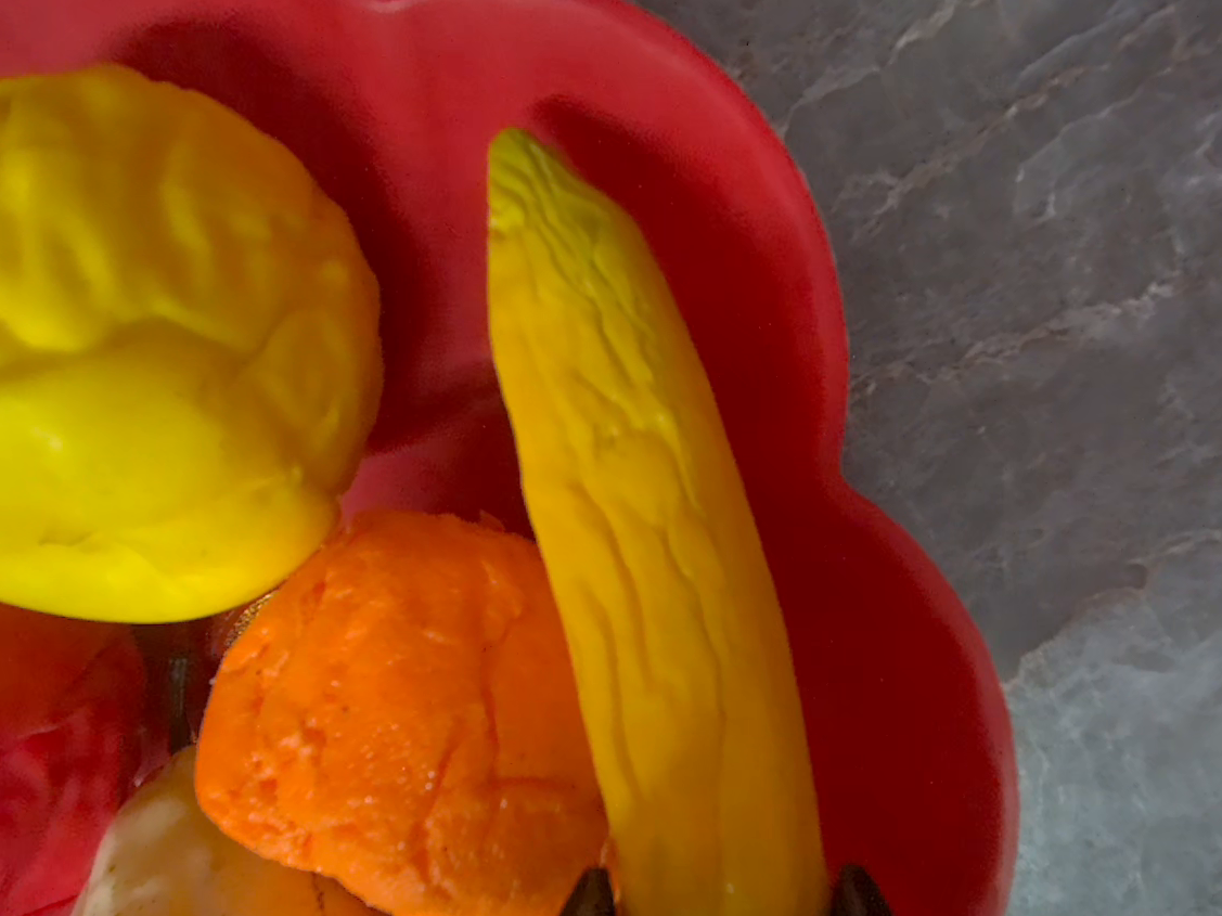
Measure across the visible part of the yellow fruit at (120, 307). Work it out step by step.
Real size ~ 6.7 cm
Opposite edges: (12, 604), (199, 93)
Size in pixels = sqrt((199 - 12)**2 + (604 - 93)**2) = 544 px
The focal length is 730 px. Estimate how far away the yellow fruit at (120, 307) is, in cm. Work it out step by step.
Depth = focal length * real size / size in pixels = 730 * 6.7 / 544 = 9.0 cm
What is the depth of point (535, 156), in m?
0.090
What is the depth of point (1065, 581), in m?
0.145
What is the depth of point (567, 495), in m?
0.084
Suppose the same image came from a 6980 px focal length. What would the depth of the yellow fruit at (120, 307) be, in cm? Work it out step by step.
Depth = focal length * real size / size in pixels = 6980 * 6.7 / 544 = 86.0 cm
